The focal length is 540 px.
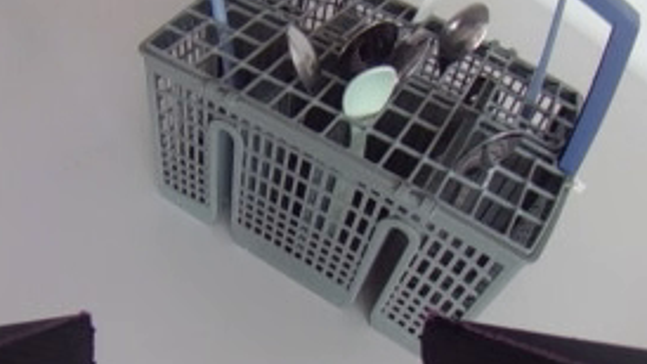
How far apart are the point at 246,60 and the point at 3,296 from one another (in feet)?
0.661

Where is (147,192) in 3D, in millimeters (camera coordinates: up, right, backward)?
(-7, -118, -348)

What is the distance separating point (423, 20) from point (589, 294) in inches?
8.97

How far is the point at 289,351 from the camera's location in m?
0.293

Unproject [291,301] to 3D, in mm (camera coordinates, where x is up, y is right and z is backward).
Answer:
(-71, -18, -314)

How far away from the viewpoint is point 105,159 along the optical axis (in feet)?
1.176

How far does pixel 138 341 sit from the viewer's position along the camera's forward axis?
0.914 feet

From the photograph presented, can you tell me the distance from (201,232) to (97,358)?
0.105m

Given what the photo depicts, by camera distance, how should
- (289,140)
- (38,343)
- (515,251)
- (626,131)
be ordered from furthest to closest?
(626,131) → (289,140) → (515,251) → (38,343)

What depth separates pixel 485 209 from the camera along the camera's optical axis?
0.226 metres

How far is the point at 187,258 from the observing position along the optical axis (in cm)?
32.0

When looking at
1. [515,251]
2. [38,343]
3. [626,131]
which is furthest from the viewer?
[626,131]

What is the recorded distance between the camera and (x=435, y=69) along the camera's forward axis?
0.280m

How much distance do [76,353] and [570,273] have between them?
0.357 meters

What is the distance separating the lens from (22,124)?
14.46 inches

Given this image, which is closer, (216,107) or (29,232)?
(216,107)

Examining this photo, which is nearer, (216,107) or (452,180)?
(452,180)

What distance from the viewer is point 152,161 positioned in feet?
1.197

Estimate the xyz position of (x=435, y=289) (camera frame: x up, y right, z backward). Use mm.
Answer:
(-53, 56, -259)

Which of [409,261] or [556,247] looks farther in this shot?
[556,247]

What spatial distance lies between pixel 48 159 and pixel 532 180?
31.5 cm

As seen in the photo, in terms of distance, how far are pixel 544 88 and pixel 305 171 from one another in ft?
0.498

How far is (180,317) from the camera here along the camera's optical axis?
0.293 m
